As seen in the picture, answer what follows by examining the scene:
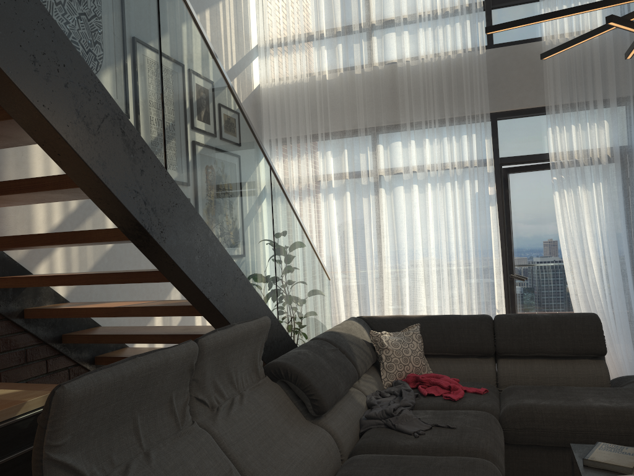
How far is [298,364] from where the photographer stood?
101 inches

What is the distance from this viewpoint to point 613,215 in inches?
187

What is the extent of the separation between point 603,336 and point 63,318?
320 cm

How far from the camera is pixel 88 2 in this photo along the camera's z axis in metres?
1.74

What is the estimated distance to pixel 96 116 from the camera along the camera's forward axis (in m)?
1.68

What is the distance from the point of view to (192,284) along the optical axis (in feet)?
7.14

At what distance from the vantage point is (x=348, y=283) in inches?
221

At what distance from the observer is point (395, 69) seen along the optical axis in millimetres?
5545

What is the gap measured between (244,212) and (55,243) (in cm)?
90

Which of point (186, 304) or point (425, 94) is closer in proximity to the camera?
point (186, 304)

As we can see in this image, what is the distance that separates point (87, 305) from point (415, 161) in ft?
11.8

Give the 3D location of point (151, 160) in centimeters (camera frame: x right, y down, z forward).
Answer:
(-58, -27, 194)

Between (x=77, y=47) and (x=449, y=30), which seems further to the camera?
(x=449, y=30)

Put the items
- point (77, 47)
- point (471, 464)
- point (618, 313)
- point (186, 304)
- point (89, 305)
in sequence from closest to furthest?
point (77, 47), point (471, 464), point (186, 304), point (89, 305), point (618, 313)

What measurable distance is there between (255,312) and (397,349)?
1182 mm

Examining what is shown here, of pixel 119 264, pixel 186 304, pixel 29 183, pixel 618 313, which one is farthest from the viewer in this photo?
pixel 618 313

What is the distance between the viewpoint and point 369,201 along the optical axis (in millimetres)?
5448

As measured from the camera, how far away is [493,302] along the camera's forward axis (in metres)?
5.22

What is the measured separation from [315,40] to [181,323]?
3.17 m

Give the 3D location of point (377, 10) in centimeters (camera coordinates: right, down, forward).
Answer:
(60, -227, 547)

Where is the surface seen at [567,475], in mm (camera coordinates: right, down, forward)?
(1247, 1182, 2734)

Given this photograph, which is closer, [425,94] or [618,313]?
[618,313]

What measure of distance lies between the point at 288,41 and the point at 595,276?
3724 mm
